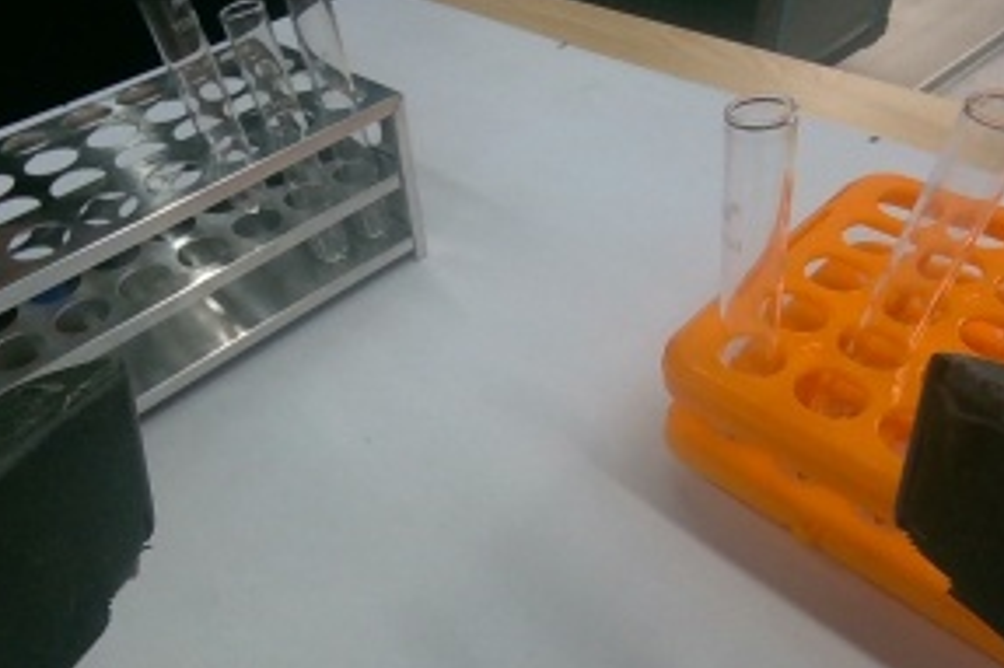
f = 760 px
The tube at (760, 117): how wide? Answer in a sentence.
My estimate is 1.4 cm.

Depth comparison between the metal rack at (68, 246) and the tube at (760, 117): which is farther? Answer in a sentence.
I think the metal rack.

